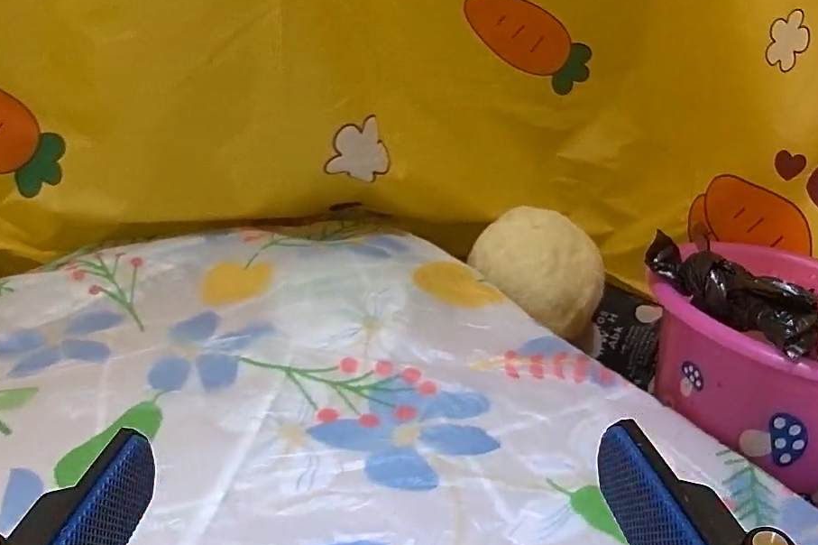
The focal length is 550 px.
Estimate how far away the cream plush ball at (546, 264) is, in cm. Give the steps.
True size ≈ 13.2 cm
Edges: (495, 221), (596, 306)
Size in pixels = √((596 − 495)² + (306 − 221)²) = 132 px
Distance = focal length × true size / size in pixels = 550 × 13.2 / 132 = 55.0 cm
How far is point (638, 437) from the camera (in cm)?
9.7
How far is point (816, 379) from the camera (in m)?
0.21
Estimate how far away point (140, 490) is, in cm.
10.0
